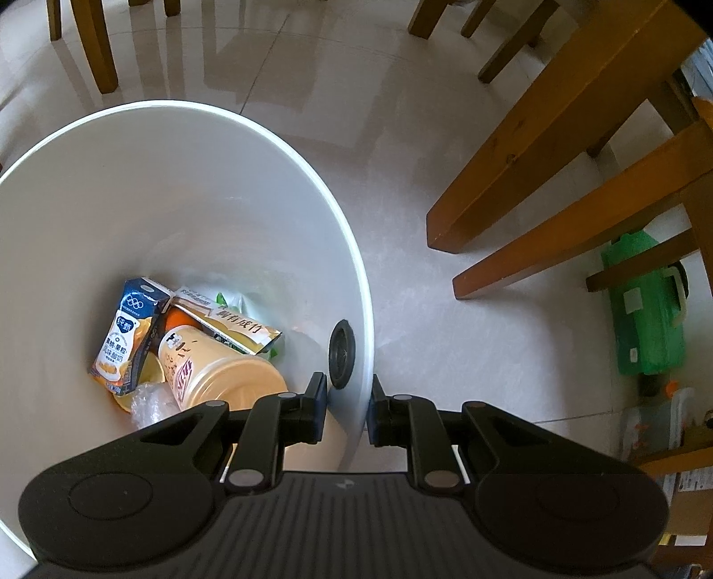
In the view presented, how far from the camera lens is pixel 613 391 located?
506mm

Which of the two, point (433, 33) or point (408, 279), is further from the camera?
point (433, 33)

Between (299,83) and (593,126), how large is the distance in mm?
466

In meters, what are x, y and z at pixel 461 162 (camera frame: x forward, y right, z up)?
(0.519, 0.176, 0.243)

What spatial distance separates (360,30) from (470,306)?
68.0 cm

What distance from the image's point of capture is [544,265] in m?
0.305

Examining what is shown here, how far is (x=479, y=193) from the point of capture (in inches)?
13.31

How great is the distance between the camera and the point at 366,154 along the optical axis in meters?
0.463

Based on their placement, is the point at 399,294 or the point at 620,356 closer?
the point at 399,294

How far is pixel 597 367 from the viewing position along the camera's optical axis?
1.652ft

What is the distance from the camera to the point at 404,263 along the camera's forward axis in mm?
429

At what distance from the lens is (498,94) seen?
652mm

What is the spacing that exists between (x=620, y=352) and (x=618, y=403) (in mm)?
107

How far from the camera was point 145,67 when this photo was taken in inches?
15.81

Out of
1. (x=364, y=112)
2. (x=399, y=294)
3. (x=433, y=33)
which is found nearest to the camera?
(x=399, y=294)

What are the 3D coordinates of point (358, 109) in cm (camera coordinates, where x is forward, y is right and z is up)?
(48.9, -0.3, 32.5)

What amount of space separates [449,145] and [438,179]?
9.5 centimetres

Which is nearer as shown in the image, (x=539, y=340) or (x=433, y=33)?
(x=539, y=340)

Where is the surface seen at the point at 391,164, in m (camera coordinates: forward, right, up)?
(0.471, 0.048, 0.209)

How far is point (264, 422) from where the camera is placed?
7.8cm

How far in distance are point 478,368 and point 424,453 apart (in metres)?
0.390

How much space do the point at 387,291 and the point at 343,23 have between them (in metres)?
0.676

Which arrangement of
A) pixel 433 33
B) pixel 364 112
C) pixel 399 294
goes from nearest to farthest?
pixel 399 294, pixel 364 112, pixel 433 33
